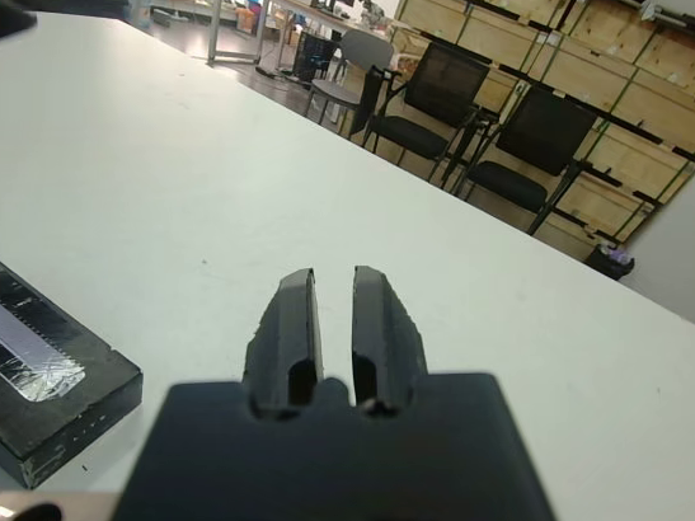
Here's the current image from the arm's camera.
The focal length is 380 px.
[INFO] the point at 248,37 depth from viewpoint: 13.6 feet.
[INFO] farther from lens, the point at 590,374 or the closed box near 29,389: The point at 590,374.
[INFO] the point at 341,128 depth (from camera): 9.0 feet.
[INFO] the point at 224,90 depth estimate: 2.1 feet.
